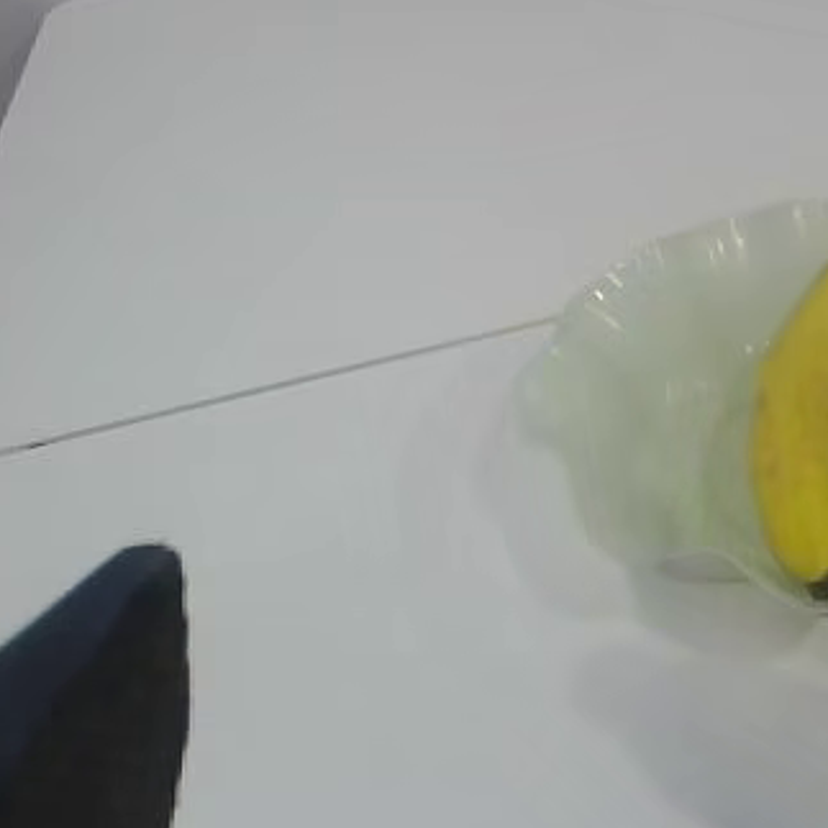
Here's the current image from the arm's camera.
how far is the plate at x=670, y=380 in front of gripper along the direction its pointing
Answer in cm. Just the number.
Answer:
38.7
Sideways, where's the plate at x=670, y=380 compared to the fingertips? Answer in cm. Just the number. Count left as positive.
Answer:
-6.6
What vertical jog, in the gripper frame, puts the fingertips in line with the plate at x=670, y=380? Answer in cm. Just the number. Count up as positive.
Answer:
-15.2
